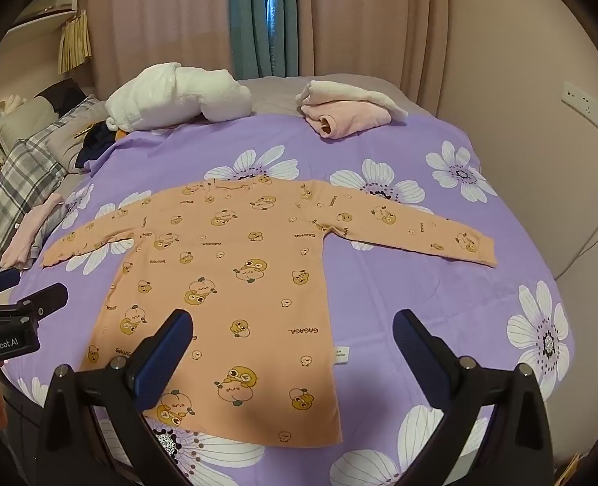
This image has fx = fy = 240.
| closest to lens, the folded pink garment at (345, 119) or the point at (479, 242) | The point at (479, 242) |
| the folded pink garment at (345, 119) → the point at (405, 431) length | 43.7 cm |
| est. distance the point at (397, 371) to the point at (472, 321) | 10.8 cm |
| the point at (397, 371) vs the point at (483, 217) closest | The point at (397, 371) |
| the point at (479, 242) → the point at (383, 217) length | 14.6 cm |
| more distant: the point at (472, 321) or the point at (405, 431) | The point at (472, 321) |
